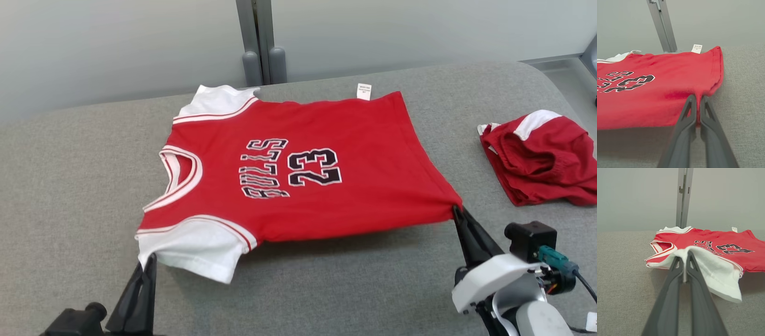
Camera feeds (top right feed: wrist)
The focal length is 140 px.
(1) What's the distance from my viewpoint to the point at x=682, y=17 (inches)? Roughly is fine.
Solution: around 26in
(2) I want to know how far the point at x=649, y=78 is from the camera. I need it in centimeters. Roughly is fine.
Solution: around 30cm
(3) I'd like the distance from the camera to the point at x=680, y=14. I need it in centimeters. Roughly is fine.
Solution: around 65cm
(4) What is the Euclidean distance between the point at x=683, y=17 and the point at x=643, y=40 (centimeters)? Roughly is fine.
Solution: around 24cm
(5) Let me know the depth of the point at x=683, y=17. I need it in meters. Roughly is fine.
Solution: around 0.66m
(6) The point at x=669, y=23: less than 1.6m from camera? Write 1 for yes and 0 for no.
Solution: 1
